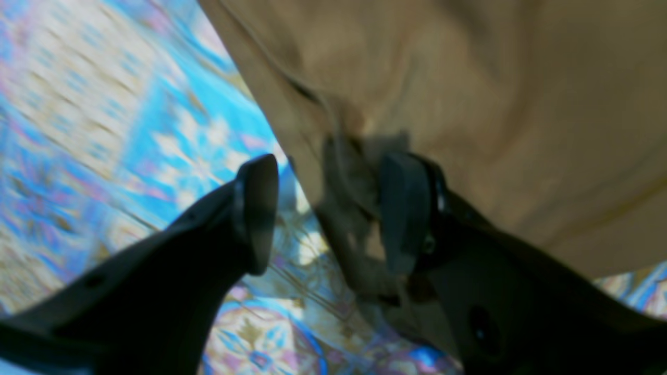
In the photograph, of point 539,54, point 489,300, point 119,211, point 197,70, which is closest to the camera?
point 489,300

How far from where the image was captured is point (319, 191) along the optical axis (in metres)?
0.149

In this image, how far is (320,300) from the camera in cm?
16.5

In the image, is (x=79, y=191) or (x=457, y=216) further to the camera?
(x=79, y=191)

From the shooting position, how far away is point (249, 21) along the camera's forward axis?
13.8cm

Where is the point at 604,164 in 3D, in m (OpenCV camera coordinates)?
(0.118, -0.011, 0.124)

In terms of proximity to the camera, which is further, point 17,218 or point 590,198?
point 17,218

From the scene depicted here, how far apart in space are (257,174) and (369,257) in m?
0.084

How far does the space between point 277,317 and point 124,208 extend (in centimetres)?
11.7

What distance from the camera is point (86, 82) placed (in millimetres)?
160

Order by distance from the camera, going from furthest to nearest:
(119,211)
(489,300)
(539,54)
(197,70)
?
(119,211)
(197,70)
(539,54)
(489,300)

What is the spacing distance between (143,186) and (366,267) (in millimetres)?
140

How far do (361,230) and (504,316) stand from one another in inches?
3.55

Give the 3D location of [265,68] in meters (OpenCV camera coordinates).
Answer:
(-0.036, -0.061, 0.141)

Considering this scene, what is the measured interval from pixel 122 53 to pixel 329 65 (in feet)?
0.379

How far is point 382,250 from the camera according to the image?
0.150 meters

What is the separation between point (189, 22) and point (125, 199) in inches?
4.36

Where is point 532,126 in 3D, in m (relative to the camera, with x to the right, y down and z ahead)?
(0.088, -0.029, 0.127)

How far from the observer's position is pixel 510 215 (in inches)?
5.27

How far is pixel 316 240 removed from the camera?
0.157 metres

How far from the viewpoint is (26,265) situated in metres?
0.201

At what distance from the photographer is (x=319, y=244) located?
0.515 ft

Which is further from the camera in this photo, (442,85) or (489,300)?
(442,85)
